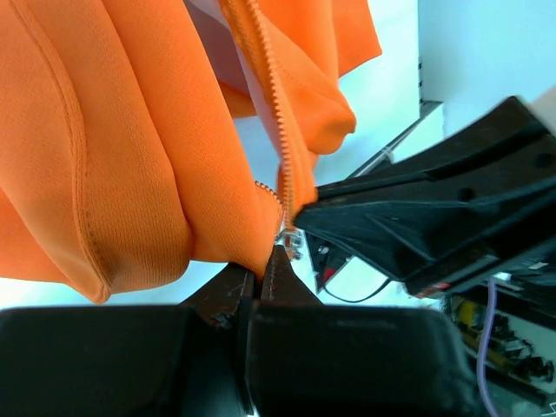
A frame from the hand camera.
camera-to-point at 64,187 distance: 109 mm
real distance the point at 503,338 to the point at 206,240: 4269 mm
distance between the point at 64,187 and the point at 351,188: 122 mm
